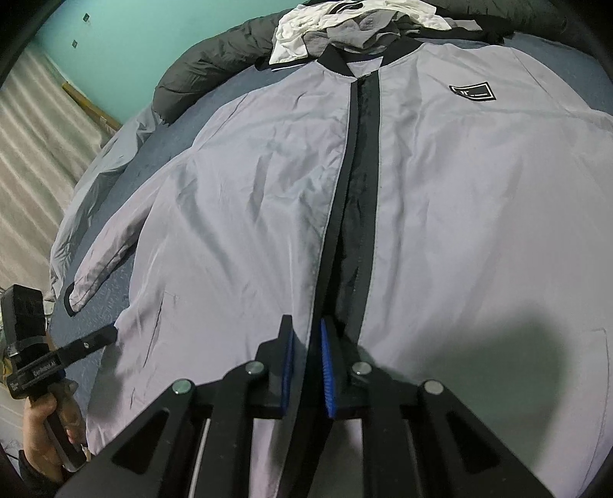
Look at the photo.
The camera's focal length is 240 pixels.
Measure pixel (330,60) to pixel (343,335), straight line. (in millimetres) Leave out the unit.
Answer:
366
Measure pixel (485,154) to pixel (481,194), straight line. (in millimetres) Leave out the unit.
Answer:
34
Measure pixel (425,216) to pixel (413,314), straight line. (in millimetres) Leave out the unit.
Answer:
53
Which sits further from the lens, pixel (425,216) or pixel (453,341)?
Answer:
pixel (425,216)
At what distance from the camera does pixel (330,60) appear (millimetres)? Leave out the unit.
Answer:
253
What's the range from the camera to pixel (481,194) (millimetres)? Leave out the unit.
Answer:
98
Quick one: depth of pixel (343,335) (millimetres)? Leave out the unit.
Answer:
108
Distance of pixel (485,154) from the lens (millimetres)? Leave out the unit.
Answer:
104
